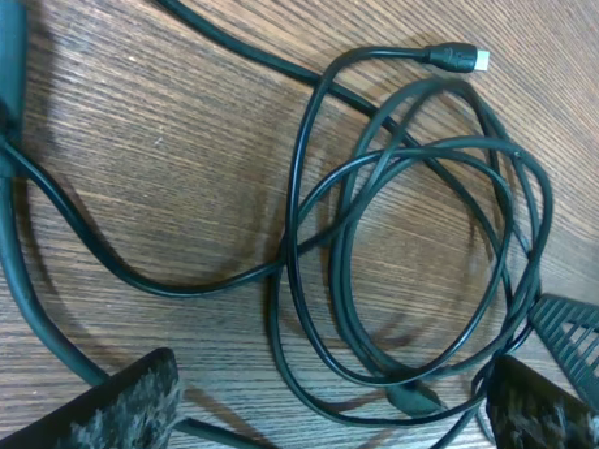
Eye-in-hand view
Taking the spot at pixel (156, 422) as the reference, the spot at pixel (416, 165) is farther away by 7.7 cm.
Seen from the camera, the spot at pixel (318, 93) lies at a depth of 13.3 cm.
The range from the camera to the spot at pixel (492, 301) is 21.3 cm.
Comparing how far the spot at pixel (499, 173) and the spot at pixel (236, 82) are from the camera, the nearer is the spot at pixel (236, 82).
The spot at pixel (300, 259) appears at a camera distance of 14.5 cm.
